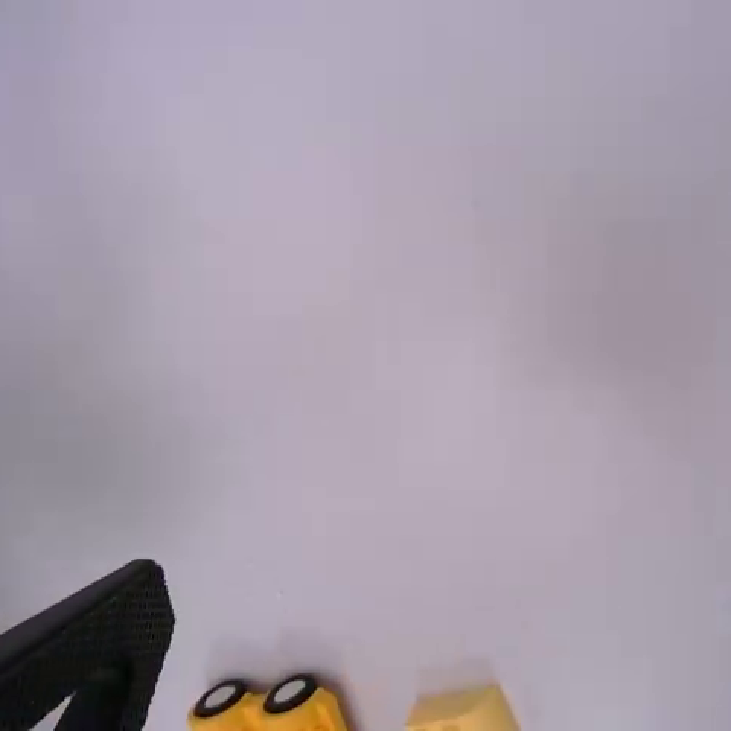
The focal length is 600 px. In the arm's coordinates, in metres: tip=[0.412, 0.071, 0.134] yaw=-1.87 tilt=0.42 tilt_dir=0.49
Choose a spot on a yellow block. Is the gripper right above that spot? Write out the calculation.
Yellow block: at (463, 710)
Spot straight below the gripper: (575, 391)
Offset right in the image ~ -0.048 m
Offset up in the image ~ -0.156 m
Image right, in the arm's axes = (cos(yaw), sin(yaw)) = (cos(-1.87), sin(-1.87)) = (-0.295, -0.956)
Image up, in the arm's axes = (-sin(yaw), cos(yaw)) = (0.956, -0.295)
Move = offset right * image right + offset up * image up = -0.048 * (-0.295, -0.956) + (-0.156) * (0.956, -0.295) = (-0.135, 0.092) m
New position = tip + move = (0.412, 0.071) + (-0.135, 0.092) = (0.277, 0.163) m
Distance to move = sqrt((-0.135)**2 + 0.092**2) = 0.163 m
Lined up (within 0.02 m)? 0.163 >= 0.02, so no
